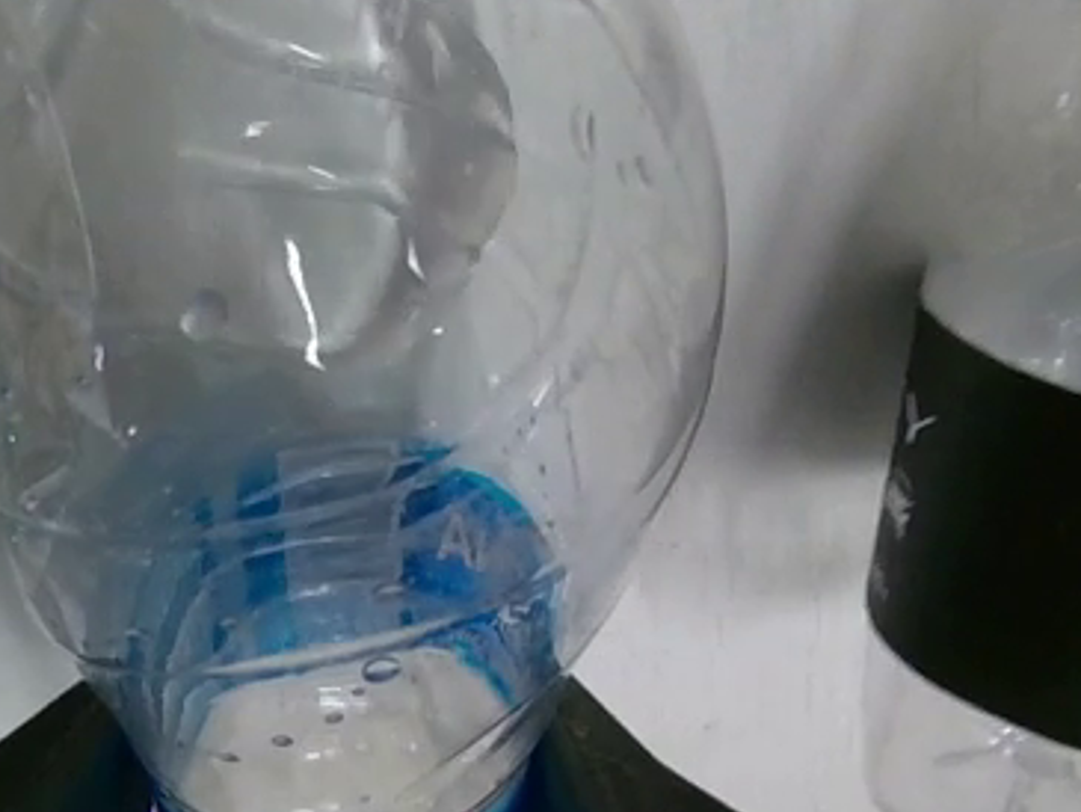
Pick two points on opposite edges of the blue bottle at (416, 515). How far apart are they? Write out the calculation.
Actual size ~ 9.5 cm
Endpoints: (4, 515), (653, 515)
Size in the image = 653 - 4 = 649 px
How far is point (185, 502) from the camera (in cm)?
12.7
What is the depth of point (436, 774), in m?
0.125
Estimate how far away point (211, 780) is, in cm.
12.3
